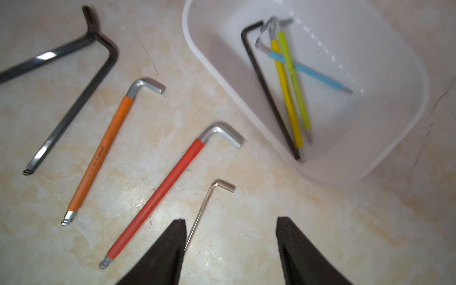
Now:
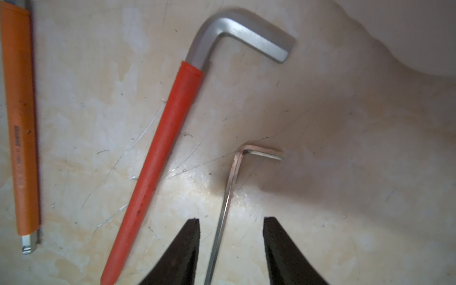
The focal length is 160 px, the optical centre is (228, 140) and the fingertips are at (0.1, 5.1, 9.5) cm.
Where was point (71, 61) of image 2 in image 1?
[143, 123]
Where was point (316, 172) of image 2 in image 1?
[250, 203]
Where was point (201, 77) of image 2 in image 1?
[203, 145]
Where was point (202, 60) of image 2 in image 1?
[205, 139]
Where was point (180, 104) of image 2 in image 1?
[191, 155]
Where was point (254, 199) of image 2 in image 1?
[216, 213]
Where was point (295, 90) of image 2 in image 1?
[243, 161]
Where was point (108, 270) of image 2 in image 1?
[114, 248]
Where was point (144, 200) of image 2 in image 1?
[157, 200]
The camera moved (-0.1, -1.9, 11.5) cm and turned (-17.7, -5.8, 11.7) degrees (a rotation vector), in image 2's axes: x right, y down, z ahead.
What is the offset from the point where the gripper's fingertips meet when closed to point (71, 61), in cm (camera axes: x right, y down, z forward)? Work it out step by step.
Match in image 1: (143, 123)
Lens distortion: small
With the camera's turn undone = (143, 123) rotated by (17.7, 5.8, -11.7) degrees = (151, 89)
Parallax in x = 151 − 71 = 80 px
Pixels from centre = 151 − 228 = -77 px
Depth = (focal length × move right − pixels from centre × move ahead) / parallax = (160 × (-0.1) − (-77) × 11.5) / 80 = (-16 − (-885.5)) / 80 = 869.5 / 80 = 10.9 cm
Right of the camera ≈ -10.8 cm
Down from the camera ≈ -5.1 cm
Offset = (right, down, depth) − fingertips = (-10.8, -5.1, 10.9) − (0.1, 5.1, 9.5) = (-10.9, -10.2, 1.4) cm
Between the fingers? no
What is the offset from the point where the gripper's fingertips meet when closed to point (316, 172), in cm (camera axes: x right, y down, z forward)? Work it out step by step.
Match in image 1: (250, 203)
Lens distortion: small
With the camera's turn undone = (250, 203) rotated by (17.7, 5.8, -11.7) degrees = (272, 145)
Parallax in x = 272 − 316 = -44 px
Pixels from centre = 272 − 228 = 44 px
Depth = (focal length × move right − pixels from centre × move ahead) / parallax = (160 × (-0.1) − 44 × 11.5) / (-44) = (-16 − 506) / (-44) = -522 / (-44) = 11.9 cm
Right of the camera ≈ 6.6 cm
Down from the camera ≈ 2.2 cm
Offset = (right, down, depth) − fingertips = (6.6, 2.2, 11.9) − (0.1, 5.1, 9.5) = (6.5, -2.9, 2.4) cm
Between the fingers? no
